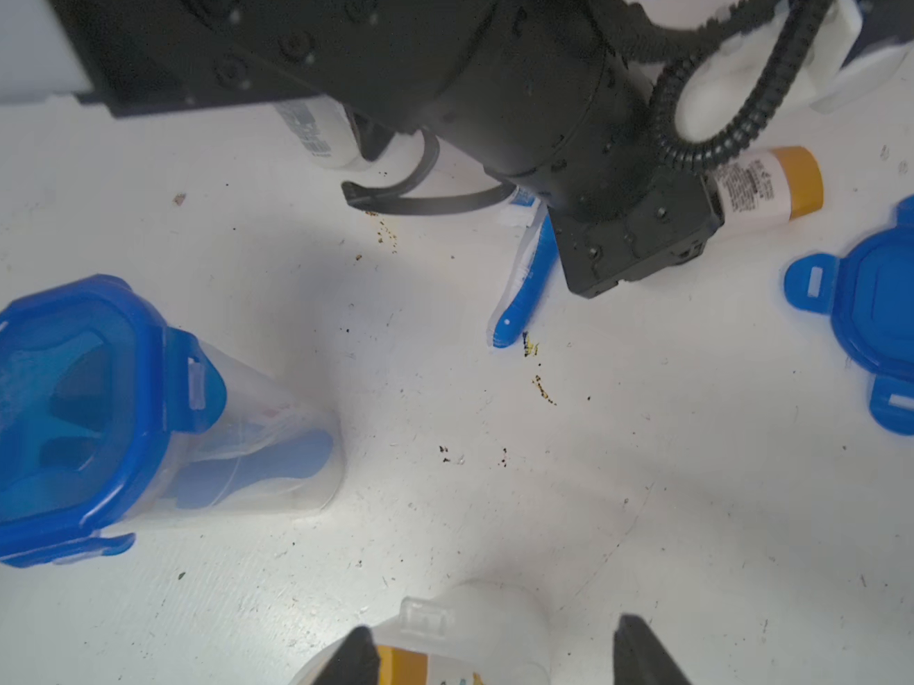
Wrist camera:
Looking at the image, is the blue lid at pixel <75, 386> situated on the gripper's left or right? Left.
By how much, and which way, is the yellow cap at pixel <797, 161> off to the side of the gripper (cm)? Right 17.7 cm.
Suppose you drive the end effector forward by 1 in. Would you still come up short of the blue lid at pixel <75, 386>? Yes.
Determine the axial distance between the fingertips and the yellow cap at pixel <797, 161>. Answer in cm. 22.0 cm.
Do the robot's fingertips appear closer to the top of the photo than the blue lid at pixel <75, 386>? No.
